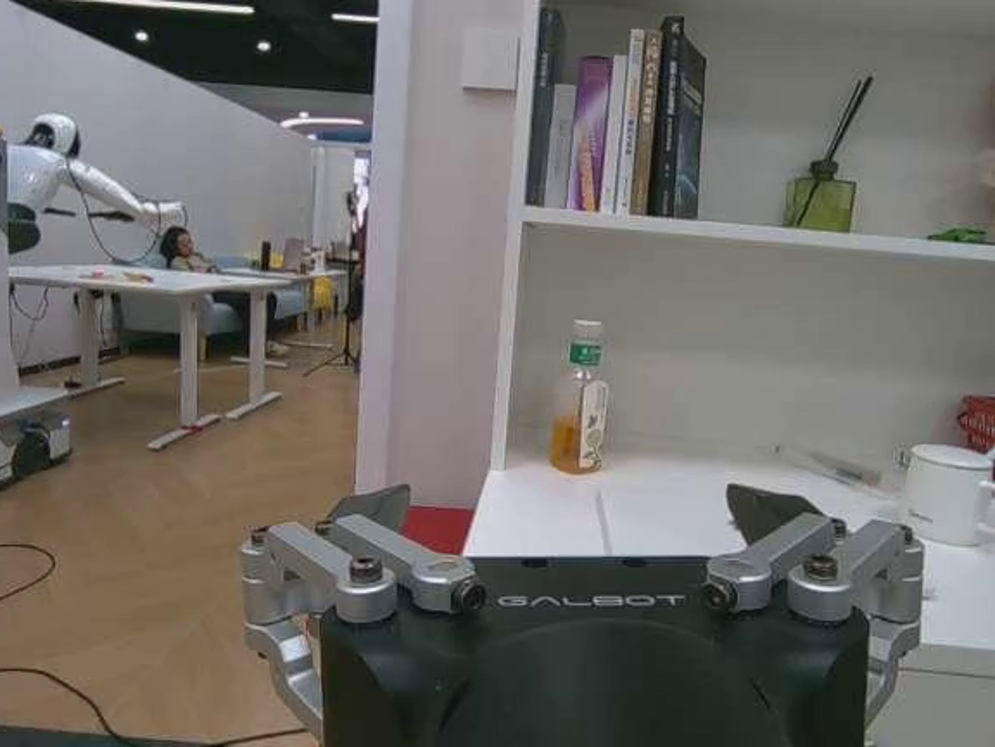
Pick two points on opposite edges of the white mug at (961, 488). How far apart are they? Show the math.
Physical size ≈ 10.8 cm
Edge pixels: (951, 544), (968, 450)
Apparent size = √((968 − 951)² + (544 − 450)²) = 96 px
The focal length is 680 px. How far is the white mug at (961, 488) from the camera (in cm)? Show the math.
Depth = focal length × physical size ÷ apparent size = 680 × 10.8 ÷ 96 = 76.5 cm
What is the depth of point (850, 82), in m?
1.036
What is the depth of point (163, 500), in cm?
253.2
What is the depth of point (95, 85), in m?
4.395
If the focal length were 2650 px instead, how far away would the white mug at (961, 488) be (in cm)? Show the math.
Depth = focal length × physical size ÷ apparent size = 2650 × 10.8 ÷ 96 = 298.1 cm
